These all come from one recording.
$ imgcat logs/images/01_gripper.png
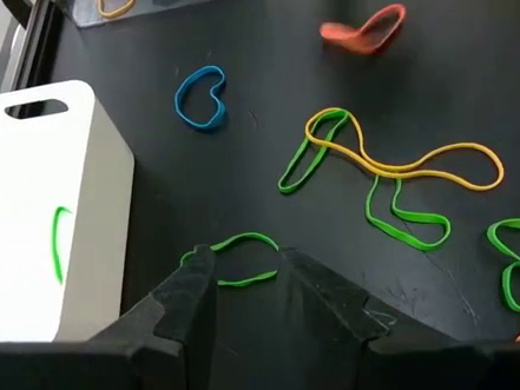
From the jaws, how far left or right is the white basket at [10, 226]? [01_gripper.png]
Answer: 187mm left
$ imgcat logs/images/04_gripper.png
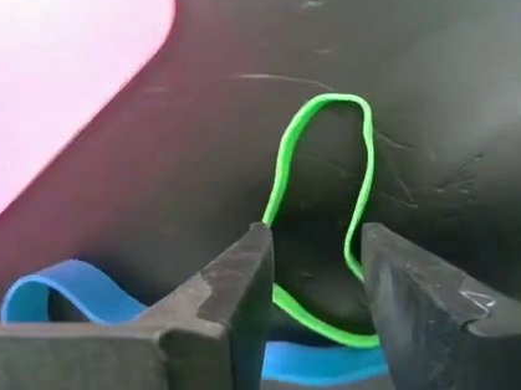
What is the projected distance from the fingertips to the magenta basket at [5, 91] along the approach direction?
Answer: Roughly 39mm
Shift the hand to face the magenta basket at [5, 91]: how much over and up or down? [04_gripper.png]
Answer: 104mm left; 34mm up
